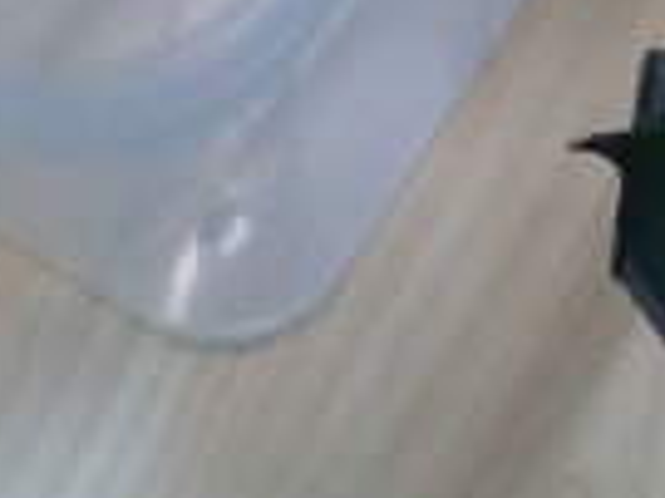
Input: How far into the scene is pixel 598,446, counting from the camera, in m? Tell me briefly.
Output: Pixel 598,446 sits 0.211 m from the camera.
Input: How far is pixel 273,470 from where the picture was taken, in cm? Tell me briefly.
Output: The z-distance from the camera to pixel 273,470 is 21.4 cm.
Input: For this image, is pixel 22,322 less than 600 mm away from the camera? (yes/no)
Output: yes
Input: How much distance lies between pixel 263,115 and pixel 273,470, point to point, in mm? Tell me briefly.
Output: The distance from pixel 263,115 to pixel 273,470 is 82 mm.
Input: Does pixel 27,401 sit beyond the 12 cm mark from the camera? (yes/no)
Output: yes
